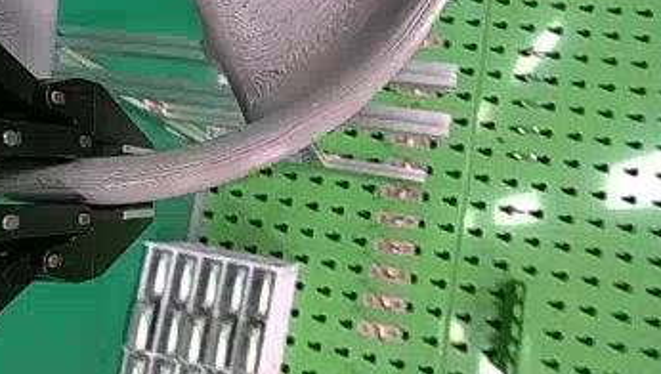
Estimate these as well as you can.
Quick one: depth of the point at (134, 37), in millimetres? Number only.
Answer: 391
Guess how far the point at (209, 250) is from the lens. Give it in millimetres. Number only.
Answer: 679
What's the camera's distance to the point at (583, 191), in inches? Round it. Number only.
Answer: 29
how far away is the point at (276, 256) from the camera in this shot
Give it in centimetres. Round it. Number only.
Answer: 77
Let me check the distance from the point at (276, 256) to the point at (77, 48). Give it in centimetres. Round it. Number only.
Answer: 48
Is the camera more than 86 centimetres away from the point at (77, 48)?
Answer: no
